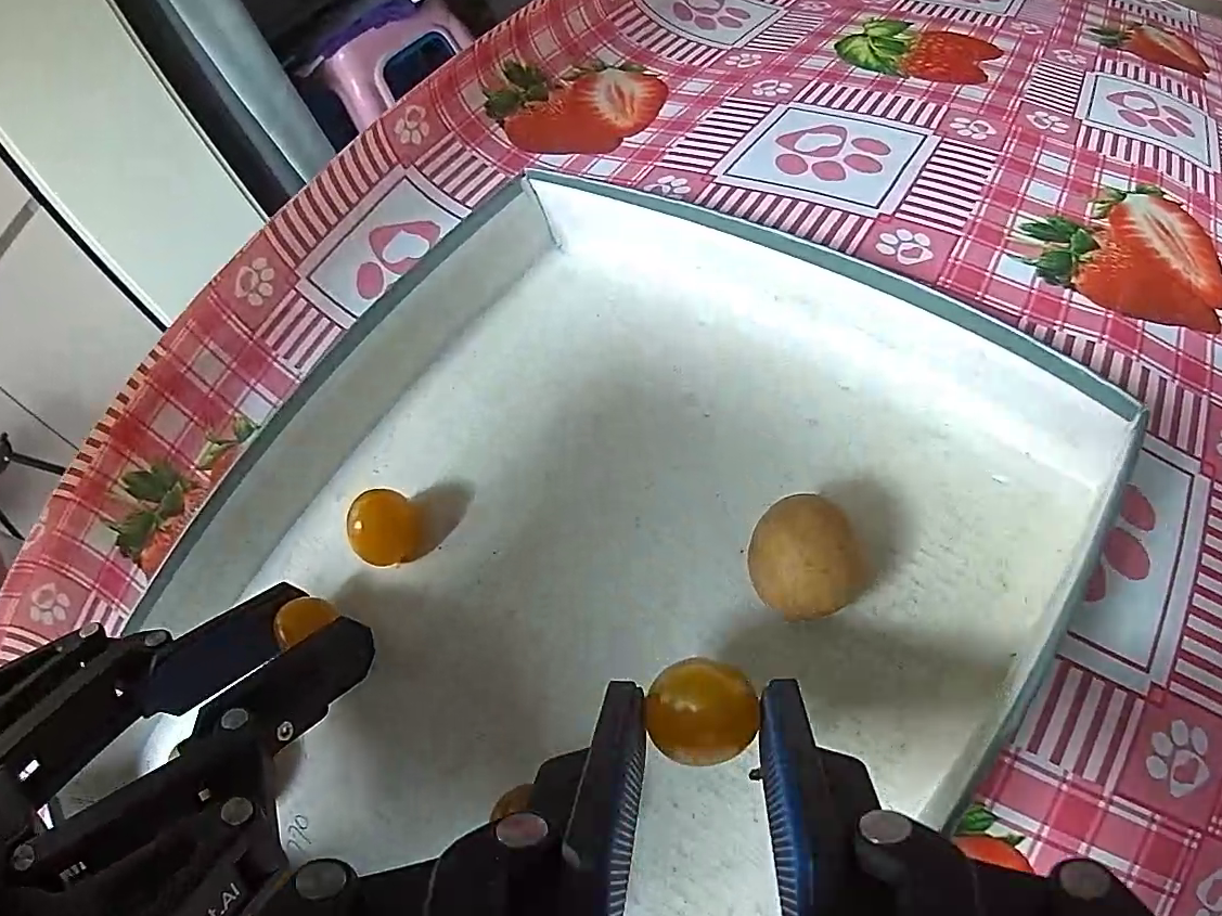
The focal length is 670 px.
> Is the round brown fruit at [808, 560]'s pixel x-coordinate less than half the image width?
no
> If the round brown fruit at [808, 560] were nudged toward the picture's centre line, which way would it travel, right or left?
left
